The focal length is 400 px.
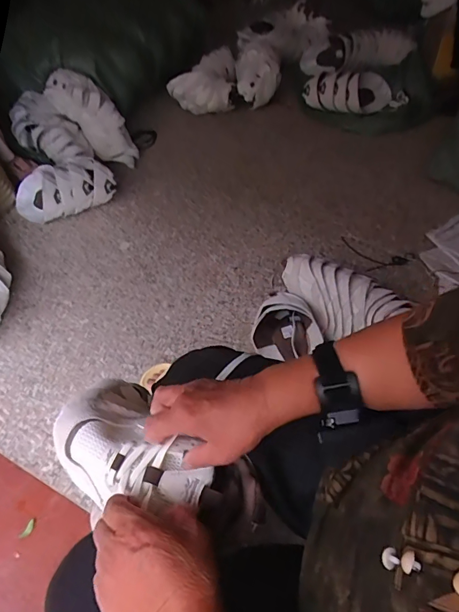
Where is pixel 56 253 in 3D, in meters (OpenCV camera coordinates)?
(-0.528, -0.161, 1.235)

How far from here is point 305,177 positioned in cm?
134.8

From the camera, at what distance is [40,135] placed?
1420 millimetres

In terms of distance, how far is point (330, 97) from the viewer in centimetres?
146.9

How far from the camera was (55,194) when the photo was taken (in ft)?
4.142

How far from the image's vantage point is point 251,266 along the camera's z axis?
113.1 cm

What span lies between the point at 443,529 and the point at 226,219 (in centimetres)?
111.6

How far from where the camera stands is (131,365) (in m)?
0.978

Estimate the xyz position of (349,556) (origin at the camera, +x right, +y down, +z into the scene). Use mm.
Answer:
(89, 185, 299)

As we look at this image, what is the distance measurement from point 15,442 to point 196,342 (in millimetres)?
455

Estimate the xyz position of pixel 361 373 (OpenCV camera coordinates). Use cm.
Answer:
(11.3, 5.8, 34.6)

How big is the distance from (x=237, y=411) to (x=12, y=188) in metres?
1.337

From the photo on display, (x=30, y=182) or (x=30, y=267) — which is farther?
(x=30, y=182)

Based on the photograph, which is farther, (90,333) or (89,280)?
(89,280)

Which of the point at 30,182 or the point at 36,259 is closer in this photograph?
the point at 36,259

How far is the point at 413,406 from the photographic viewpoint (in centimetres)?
34.3

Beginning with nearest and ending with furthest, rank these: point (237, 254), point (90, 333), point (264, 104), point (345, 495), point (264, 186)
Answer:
point (345, 495), point (90, 333), point (237, 254), point (264, 186), point (264, 104)

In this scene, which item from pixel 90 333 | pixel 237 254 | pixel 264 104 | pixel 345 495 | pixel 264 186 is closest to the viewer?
pixel 345 495

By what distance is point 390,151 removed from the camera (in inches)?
50.88

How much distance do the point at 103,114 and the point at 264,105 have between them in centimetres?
61.1

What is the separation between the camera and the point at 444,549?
0.200m

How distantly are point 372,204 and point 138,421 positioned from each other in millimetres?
999

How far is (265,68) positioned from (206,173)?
58.1cm
